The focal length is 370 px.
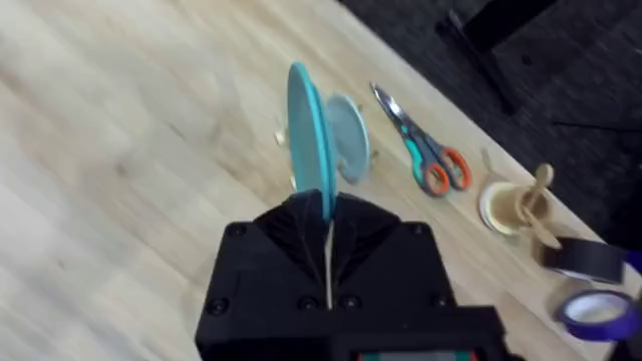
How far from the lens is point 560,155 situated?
66.10 inches

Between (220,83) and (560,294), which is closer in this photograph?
(220,83)

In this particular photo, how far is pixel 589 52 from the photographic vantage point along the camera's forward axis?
1.803 m

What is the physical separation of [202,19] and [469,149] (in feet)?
1.468

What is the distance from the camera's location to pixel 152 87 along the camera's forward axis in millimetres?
493

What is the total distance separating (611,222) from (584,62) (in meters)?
0.776

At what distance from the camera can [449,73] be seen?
5.296 feet

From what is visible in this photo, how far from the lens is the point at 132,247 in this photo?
45.9 centimetres

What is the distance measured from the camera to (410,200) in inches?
21.60

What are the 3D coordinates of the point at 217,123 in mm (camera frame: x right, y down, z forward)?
(-148, -71, 504)

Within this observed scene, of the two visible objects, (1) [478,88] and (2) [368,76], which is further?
(1) [478,88]

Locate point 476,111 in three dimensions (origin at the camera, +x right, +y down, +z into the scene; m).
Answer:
(0.667, -0.280, 1.616)

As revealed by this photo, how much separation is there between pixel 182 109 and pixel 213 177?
102 millimetres

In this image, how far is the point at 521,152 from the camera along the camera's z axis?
1635 millimetres

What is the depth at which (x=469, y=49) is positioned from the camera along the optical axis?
5.134 ft

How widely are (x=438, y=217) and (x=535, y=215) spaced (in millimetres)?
130

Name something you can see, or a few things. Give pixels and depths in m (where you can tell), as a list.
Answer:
- turquoise plate [306,135]
- pale blue plate [349,152]: 0.465 m

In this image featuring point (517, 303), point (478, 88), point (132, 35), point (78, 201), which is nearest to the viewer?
point (78, 201)
